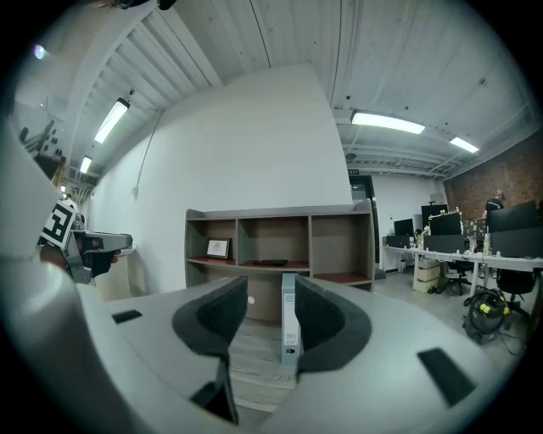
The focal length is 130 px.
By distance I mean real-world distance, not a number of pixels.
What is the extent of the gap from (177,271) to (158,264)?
24.3 centimetres

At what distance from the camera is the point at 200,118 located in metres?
0.898

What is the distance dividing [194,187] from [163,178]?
16.91 inches

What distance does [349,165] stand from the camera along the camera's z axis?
8.741 feet

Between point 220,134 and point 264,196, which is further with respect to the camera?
point 220,134

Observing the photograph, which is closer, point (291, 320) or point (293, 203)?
point (291, 320)

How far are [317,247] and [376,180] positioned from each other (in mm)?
3578

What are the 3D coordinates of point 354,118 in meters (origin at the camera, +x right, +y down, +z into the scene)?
(0.922, -1.085, 1.067)

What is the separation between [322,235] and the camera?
0.575m

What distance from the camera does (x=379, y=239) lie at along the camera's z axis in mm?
2616

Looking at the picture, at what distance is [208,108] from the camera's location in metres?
0.904

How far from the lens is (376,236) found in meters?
2.680

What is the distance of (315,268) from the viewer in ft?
1.842

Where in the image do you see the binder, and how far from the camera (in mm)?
(288, 326), 313 mm

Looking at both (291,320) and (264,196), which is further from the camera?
(264,196)

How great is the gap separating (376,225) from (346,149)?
6.691ft

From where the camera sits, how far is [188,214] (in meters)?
0.613

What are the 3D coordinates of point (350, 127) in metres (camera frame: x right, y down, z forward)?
(1.250, -1.387, 1.582)
